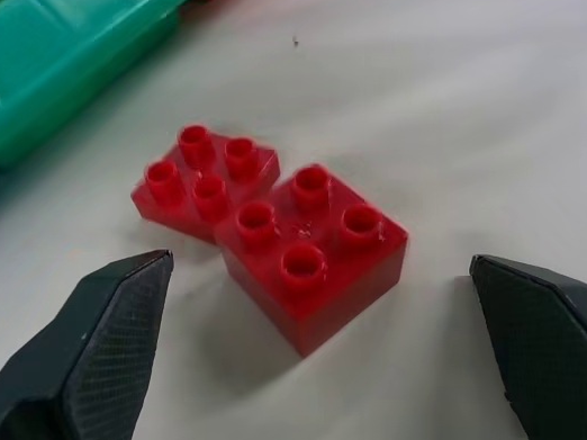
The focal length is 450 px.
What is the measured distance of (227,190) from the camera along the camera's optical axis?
0.128m

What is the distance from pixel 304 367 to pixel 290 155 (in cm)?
7.3

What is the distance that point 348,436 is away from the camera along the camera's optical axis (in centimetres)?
9.2

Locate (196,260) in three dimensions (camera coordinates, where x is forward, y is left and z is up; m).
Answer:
(0.130, 0.029, -0.012)

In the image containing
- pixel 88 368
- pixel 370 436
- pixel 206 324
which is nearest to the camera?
pixel 88 368

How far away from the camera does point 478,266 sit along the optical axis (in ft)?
0.348

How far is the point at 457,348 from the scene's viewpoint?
0.329 feet

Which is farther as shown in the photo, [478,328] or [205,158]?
[205,158]

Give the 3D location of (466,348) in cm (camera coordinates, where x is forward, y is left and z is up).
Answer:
(10.0, -4.0, -3.0)

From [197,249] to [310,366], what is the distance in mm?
50

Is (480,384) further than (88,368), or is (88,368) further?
(480,384)

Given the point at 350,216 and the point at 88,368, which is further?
the point at 350,216

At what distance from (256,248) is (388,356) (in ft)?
0.132

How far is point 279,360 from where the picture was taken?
0.107m

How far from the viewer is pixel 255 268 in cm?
10.0

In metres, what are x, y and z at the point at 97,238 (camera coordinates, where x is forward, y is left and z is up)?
(0.140, 0.063, -0.006)

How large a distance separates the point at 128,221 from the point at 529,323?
11.7 centimetres

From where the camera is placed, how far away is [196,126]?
0.139 meters

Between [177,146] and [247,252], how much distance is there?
0.057 meters

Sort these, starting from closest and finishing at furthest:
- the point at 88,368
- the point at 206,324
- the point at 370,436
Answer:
the point at 88,368, the point at 370,436, the point at 206,324

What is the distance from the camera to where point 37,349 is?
60mm

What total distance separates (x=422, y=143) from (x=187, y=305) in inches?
3.40

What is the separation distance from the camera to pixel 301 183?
11.2 centimetres
